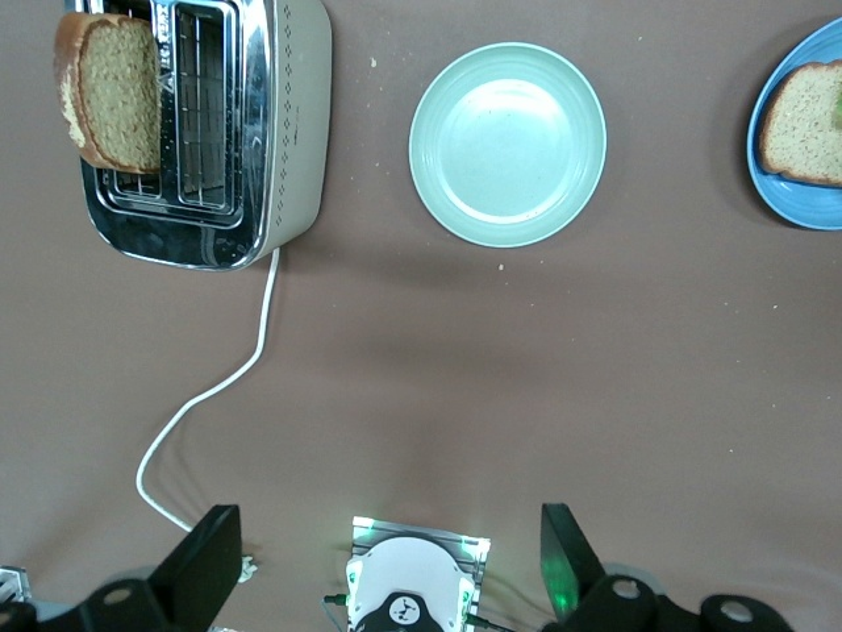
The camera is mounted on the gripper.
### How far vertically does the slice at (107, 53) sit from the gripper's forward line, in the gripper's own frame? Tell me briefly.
Estimate: 23 cm up.

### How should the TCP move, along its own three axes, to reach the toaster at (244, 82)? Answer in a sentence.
Move the gripper 12 cm left, 22 cm up and 22 cm forward.

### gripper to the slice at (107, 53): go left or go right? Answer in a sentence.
Pretty sure it's left.

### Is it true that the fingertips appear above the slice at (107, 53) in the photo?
No.

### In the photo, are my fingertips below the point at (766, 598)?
No.

